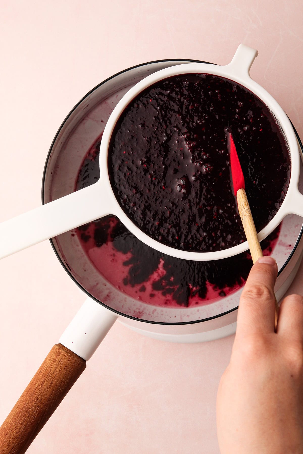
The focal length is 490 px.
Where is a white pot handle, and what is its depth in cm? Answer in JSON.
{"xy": [88, 329], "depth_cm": 35.0}
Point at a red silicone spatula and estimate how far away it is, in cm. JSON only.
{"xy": [244, 207], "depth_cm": 32.5}
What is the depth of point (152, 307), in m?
0.40
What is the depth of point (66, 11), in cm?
46.7
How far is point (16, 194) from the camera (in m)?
0.46
